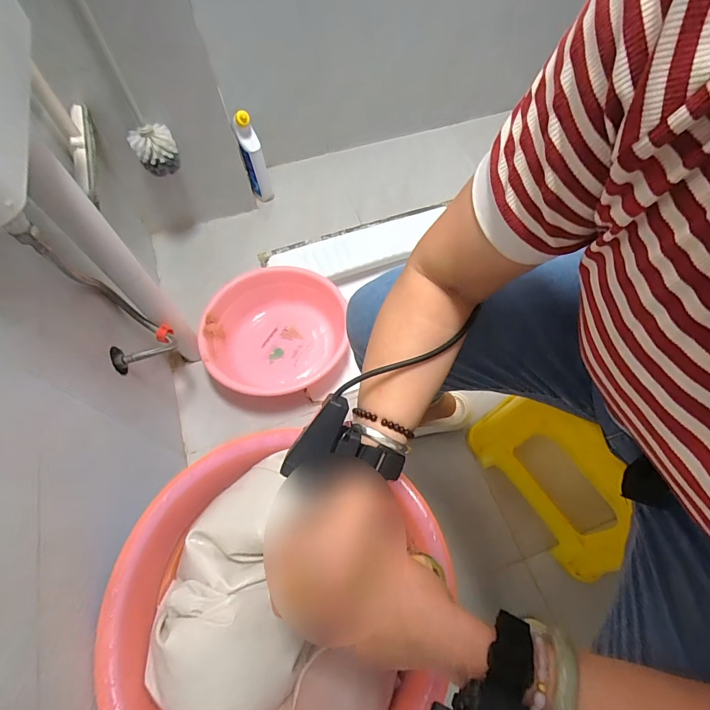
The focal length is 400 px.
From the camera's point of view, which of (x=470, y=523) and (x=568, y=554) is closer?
(x=568, y=554)

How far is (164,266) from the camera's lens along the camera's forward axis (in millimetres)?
997

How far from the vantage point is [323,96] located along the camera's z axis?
3.631ft

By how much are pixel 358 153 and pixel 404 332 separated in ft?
3.36

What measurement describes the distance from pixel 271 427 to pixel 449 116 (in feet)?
3.53

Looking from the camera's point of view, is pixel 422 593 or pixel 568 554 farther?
pixel 568 554

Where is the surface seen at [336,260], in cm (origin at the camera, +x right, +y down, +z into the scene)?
(-4.5, -24.9, 105.8)

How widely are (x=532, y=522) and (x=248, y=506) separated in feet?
1.70

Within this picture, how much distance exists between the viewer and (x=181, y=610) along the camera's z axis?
0.40m

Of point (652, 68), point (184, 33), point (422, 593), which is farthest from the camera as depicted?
point (184, 33)

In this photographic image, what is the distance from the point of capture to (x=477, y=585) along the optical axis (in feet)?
2.25

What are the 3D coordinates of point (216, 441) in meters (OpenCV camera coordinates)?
(-0.274, 0.174, 0.807)

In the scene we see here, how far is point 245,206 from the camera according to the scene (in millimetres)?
1067

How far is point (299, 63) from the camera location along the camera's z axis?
1.00m

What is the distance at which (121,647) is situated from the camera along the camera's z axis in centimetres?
40.0

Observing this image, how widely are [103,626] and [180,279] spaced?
0.77m

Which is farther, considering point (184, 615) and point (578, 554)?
point (578, 554)

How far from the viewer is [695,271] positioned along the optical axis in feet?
0.55

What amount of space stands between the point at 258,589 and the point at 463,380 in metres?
0.31

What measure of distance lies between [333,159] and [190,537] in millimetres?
1048

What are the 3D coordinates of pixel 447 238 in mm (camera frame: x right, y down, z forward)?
(67, -83, 281)

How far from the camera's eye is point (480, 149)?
3.827ft

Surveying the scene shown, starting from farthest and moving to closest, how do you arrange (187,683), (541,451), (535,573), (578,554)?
(541,451), (535,573), (578,554), (187,683)
